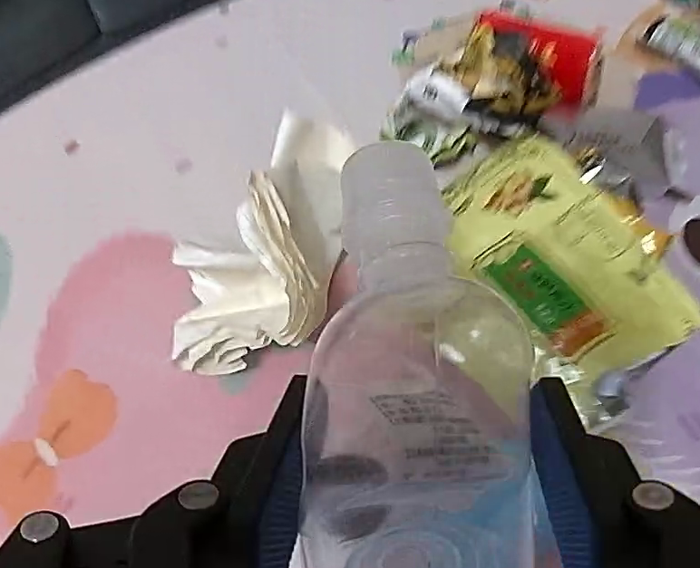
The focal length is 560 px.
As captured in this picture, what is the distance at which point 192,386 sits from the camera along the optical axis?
0.28 m

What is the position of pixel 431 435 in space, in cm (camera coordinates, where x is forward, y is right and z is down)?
(10.8, 1.6, 3.0)

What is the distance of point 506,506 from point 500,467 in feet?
0.04

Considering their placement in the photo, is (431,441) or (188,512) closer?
(188,512)

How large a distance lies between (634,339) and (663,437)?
0.205ft

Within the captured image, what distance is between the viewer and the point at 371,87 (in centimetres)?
38.7

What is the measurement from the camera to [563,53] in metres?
0.31

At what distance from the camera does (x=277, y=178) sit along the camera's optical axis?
238 millimetres

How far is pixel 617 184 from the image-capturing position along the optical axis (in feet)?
0.90

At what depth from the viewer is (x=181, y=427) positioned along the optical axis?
27.0 centimetres

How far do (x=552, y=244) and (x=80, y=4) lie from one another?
1.54 m

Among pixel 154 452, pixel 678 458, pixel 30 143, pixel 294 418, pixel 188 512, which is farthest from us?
pixel 30 143

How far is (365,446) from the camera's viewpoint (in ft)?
0.36

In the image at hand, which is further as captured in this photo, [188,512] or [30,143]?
[30,143]

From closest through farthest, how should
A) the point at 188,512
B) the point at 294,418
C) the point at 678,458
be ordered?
the point at 188,512, the point at 294,418, the point at 678,458

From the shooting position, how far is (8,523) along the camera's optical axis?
0.25m

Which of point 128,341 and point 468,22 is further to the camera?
point 468,22

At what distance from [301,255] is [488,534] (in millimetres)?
156

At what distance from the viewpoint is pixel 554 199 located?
25.8cm

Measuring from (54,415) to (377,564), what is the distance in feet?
0.80

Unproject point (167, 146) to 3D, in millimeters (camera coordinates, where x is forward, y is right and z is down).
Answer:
(379, -134, -96)

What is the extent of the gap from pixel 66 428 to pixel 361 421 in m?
0.24

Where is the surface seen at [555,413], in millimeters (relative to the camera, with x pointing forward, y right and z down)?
(100, 39, 25)
